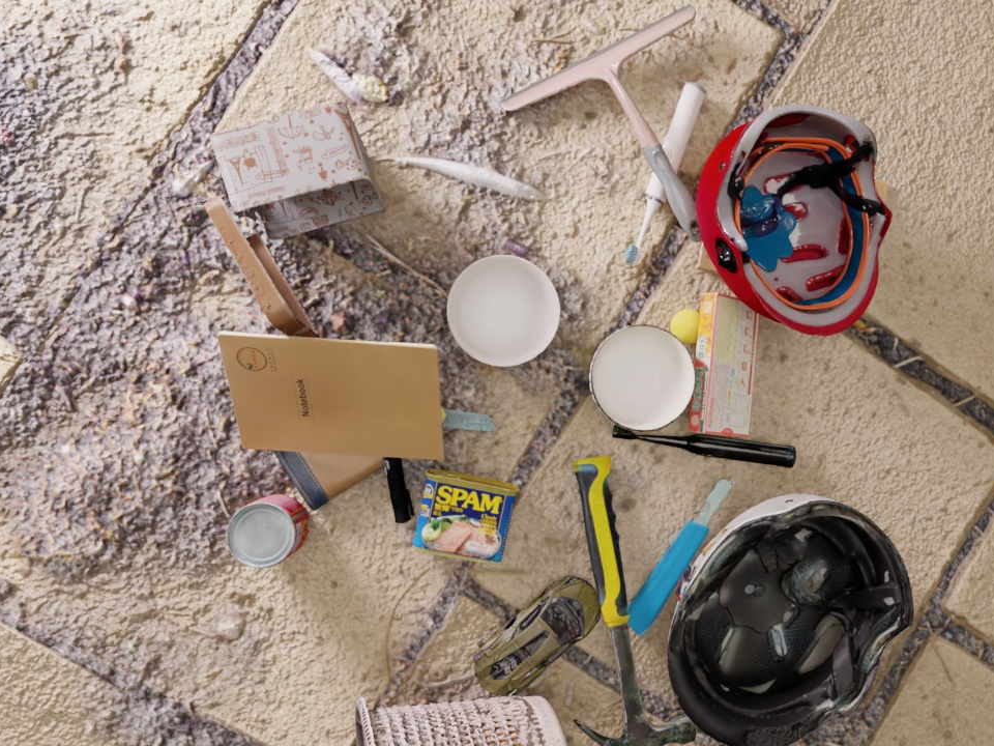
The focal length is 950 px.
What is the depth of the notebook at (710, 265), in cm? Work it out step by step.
Opposite edges: (696, 263), (889, 191)
Physical size across the view ≈ 24.1 cm
Size in the image = √((889 − 696)² + (263 − 191)²) = 206 px
Depth = focal length × physical size / size in the image = 950 × 24.1 / 206 = 111.1 cm
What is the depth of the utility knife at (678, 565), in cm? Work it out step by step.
Opposite edges: (729, 480), (631, 629)
Physical size across the view ≈ 20.2 cm
Size in the image = √((729 − 631)² + (629 − 480)²) = 178 px
Depth = focal length × physical size / size in the image = 950 × 20.2 / 178 = 107.8 cm
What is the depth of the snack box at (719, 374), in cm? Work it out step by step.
Opposite edges: (729, 296), (718, 435)
Physical size across the view ≈ 15.7 cm
Size in the image = √((729 − 718)² + (435 − 296)²) = 139 px
Depth = focal length × physical size / size in the image = 950 × 15.7 / 139 = 107.3 cm
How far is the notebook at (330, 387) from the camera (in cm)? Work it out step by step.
Opposite edges: (228, 390), (441, 403)
Physical size across the view ≈ 21.2 cm
Size in the image = √((441 − 228)² + (403 − 390)²) = 213 px
Depth = focal length × physical size / size in the image = 950 × 21.2 / 213 = 94.6 cm
